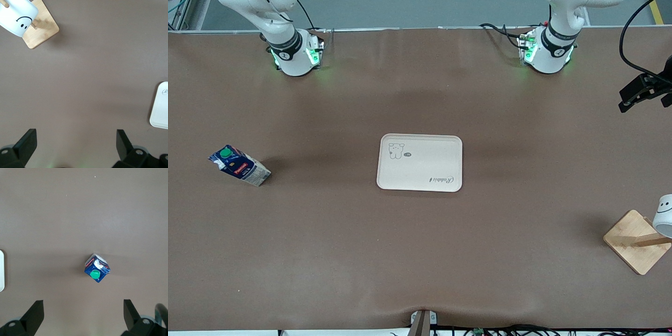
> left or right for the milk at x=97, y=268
Right for the milk at x=97, y=268.
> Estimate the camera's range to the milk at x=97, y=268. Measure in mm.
About 467 mm from the camera.
